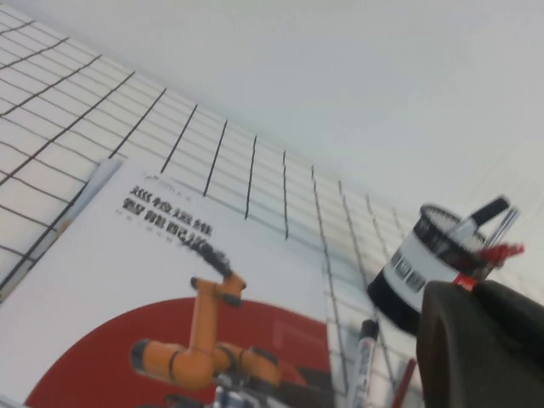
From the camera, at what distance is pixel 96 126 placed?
1.748 ft

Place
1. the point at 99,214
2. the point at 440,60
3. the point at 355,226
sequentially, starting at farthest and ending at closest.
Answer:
the point at 440,60
the point at 355,226
the point at 99,214

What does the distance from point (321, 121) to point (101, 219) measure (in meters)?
0.445

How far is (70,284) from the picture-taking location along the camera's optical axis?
1.047 feet

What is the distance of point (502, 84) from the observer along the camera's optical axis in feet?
2.374

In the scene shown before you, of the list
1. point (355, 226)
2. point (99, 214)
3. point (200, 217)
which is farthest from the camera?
point (355, 226)

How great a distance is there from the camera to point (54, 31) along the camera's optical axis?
71.5 cm

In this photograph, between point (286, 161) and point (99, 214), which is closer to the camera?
point (99, 214)

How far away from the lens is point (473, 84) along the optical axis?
0.725 metres

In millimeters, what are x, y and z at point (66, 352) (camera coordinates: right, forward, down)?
(-107, 277, 75)

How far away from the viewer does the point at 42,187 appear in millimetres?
397

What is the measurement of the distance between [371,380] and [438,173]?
1.533 ft

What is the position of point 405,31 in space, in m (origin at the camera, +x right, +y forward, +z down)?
(0.187, 0.696, -0.242)

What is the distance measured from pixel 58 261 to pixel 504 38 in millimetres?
638

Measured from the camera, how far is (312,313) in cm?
43.3

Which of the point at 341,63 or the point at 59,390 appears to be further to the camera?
the point at 341,63

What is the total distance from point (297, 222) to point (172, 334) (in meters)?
0.278

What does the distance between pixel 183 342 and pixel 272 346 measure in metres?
0.072

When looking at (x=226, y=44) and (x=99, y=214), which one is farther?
(x=226, y=44)

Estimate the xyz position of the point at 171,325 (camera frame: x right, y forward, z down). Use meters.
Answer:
(-0.061, 0.333, 0.074)

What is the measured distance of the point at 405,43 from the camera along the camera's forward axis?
2.310 ft

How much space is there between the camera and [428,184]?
0.799 m

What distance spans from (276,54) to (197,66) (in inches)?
4.45
